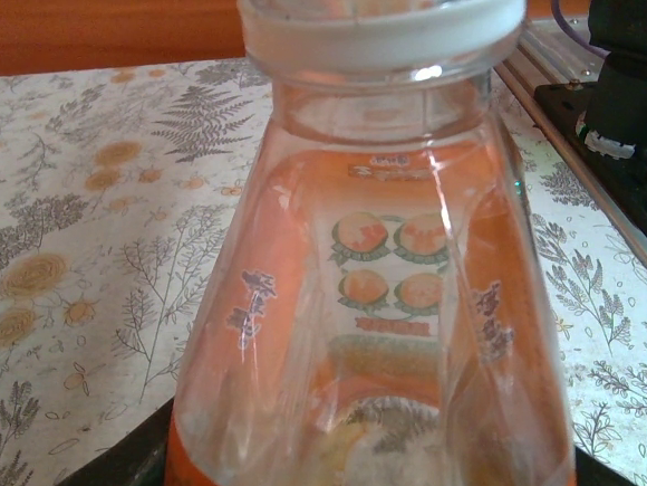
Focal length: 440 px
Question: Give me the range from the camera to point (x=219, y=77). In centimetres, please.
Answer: 49.9 centimetres

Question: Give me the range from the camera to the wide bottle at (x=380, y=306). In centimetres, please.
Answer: 22.1 centimetres

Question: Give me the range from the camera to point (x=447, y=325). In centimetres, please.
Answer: 21.2 centimetres

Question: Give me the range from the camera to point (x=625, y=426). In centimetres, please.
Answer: 19.2 centimetres

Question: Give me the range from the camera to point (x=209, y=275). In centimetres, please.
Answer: 27.8 centimetres

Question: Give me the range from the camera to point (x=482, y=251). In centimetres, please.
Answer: 25.5 centimetres

